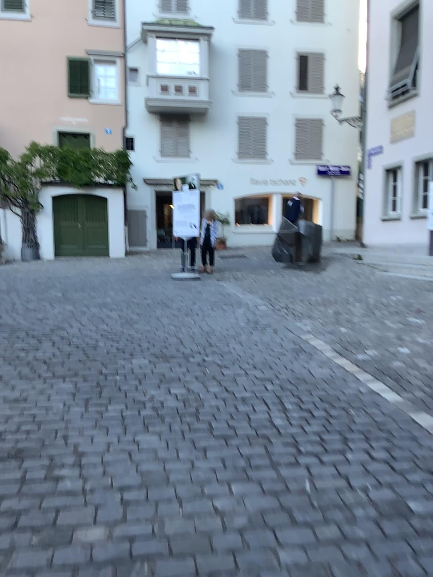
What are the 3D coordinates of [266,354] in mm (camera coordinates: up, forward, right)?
(-699, 4660, 492)

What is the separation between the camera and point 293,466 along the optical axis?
258cm

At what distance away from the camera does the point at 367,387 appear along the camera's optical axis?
12.4 feet

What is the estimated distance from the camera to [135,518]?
2104mm

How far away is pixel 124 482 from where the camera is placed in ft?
7.82

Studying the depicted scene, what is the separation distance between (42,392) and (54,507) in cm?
154

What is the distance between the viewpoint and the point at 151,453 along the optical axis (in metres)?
2.69

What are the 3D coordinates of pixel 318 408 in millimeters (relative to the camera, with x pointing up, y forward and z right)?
(-888, 3373, 722)

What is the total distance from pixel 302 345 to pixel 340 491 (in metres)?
2.67

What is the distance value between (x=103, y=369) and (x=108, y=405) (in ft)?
2.69

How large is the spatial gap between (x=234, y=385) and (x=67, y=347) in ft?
6.32

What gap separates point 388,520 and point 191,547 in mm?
896

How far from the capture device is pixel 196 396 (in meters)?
3.54

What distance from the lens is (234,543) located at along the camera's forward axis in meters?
1.96

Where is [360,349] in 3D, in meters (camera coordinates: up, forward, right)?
(-0.68, 4.81, 1.46)

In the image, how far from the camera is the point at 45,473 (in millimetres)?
2459

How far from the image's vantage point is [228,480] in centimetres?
243
